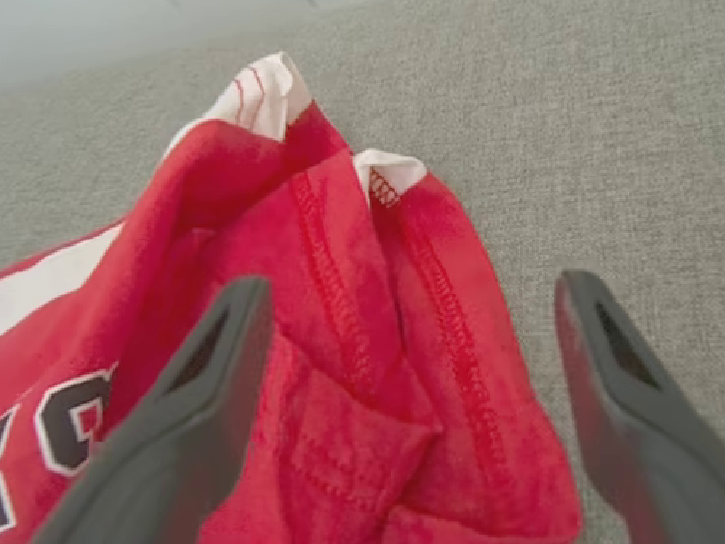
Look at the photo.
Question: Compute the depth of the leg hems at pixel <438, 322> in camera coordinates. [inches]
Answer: about 7.0 in

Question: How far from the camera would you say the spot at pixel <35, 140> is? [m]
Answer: about 0.312 m

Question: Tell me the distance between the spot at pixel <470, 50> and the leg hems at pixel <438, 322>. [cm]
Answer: about 11.6 cm

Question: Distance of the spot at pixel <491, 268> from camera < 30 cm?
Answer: yep

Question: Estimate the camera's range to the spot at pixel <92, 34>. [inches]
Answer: about 19.3 in

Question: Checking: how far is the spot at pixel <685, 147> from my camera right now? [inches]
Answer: about 7.4 in

